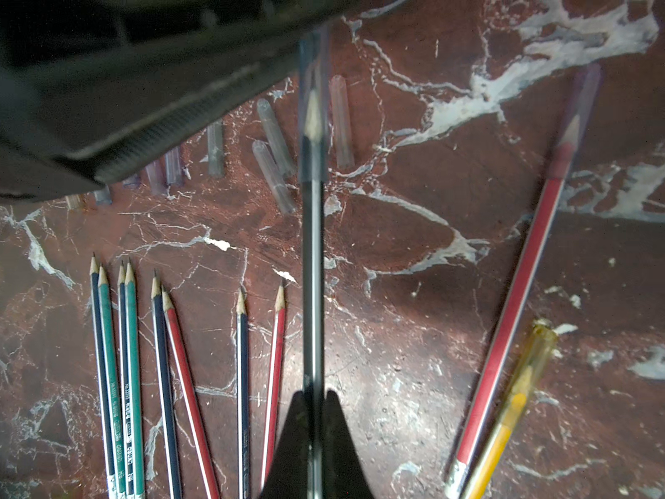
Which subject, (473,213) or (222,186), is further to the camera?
(222,186)

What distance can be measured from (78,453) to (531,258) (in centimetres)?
36.4

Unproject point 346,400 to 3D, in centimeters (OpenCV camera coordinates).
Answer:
(0.8, 8.3, 16.8)

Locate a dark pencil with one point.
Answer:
[313, 281]

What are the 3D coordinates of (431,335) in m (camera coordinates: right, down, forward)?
(0.052, 0.043, 0.155)

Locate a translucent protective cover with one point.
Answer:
(311, 86)

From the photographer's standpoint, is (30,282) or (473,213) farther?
(30,282)

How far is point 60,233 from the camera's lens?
0.752ft

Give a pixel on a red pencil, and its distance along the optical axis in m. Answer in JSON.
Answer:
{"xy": [517, 300], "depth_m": 0.139}

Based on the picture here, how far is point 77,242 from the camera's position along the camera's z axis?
22.4 cm

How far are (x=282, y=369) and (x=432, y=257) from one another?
11.2 cm

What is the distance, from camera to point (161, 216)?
0.656 ft

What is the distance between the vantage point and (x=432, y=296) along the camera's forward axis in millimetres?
154

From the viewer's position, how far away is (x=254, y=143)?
0.582 ft

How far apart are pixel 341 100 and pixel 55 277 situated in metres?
0.282

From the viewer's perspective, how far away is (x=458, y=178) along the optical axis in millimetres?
150

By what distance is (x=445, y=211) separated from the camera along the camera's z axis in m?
0.152

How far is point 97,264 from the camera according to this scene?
0.217 metres

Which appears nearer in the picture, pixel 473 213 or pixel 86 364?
pixel 473 213

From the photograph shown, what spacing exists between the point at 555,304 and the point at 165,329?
23.8 cm
